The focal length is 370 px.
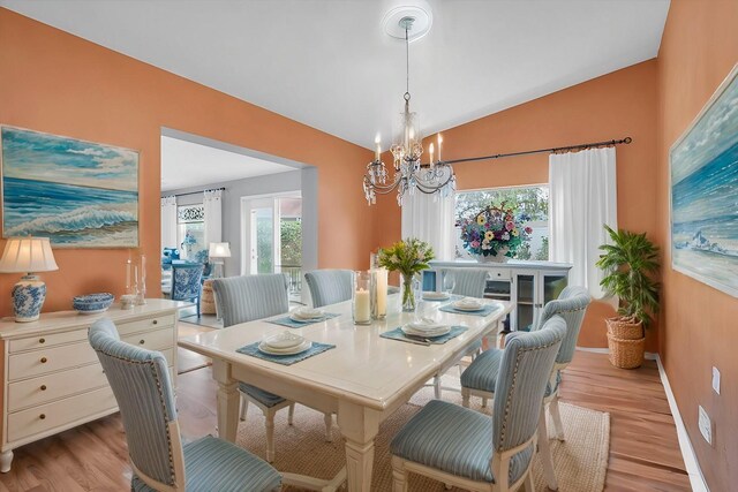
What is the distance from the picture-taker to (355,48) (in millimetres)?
2773

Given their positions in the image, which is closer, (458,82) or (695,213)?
(695,213)

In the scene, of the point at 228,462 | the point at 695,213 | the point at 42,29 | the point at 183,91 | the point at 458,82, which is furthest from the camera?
the point at 458,82

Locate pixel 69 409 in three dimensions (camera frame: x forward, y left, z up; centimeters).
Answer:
(209, 171, -94)

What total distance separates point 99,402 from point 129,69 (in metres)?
2.21

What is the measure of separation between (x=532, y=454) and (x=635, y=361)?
2678mm

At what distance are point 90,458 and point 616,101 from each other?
5049 millimetres

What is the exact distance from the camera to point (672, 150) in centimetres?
251

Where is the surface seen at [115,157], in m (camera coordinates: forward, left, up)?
(2.53, 1.75, 0.61)

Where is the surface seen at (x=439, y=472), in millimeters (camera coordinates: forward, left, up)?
(1249, -242, -775)

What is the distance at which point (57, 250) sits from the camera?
2291 mm

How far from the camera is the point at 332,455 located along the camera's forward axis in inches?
80.3

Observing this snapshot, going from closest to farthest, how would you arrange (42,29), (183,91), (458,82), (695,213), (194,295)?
(695,213) → (42,29) → (183,91) → (458,82) → (194,295)

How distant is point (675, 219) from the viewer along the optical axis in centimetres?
237

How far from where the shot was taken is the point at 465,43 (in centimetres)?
282

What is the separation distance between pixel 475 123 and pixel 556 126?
898mm

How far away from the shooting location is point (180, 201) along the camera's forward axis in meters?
7.84

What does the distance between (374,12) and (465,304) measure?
6.44 ft

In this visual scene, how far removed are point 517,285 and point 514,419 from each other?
9.13ft

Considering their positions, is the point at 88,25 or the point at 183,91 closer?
the point at 88,25

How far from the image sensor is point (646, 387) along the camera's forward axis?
292 centimetres

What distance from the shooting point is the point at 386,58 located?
2.94 meters

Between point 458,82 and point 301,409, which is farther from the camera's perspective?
point 458,82
